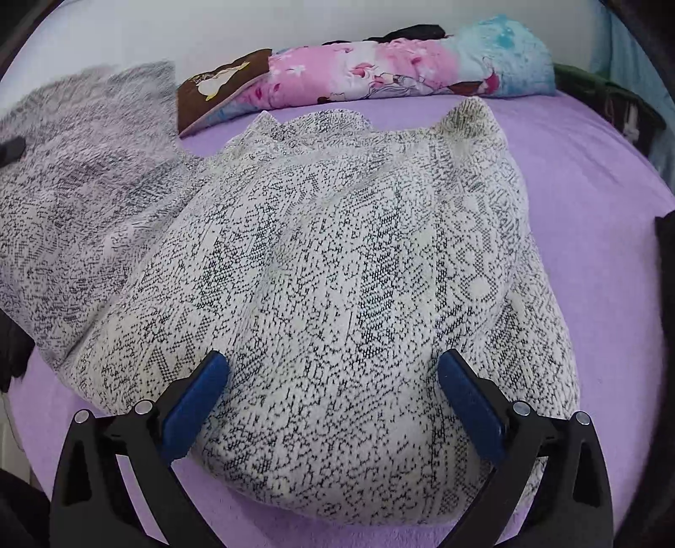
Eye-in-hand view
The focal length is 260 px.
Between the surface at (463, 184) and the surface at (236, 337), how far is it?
6.7 inches

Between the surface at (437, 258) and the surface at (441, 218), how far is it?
1.1 inches

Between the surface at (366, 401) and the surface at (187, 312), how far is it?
4.1 inches

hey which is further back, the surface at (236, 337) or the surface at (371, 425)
The surface at (236, 337)

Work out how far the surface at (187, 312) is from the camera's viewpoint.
4.9 inches

